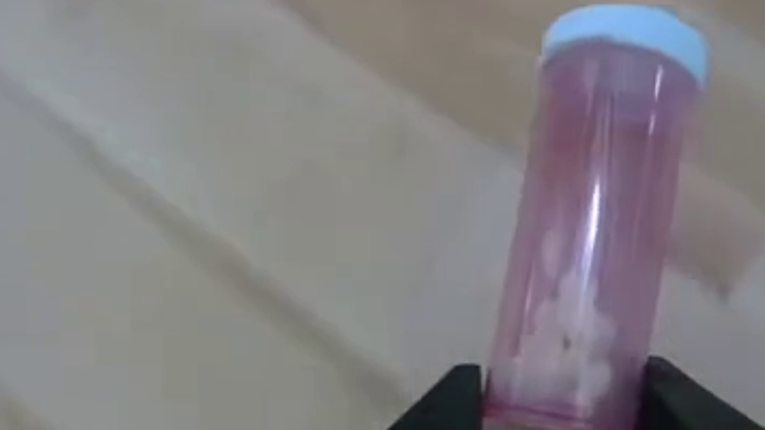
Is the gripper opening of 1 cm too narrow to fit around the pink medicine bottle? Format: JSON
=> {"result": true}
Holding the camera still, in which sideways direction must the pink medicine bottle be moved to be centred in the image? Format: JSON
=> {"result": "left"}
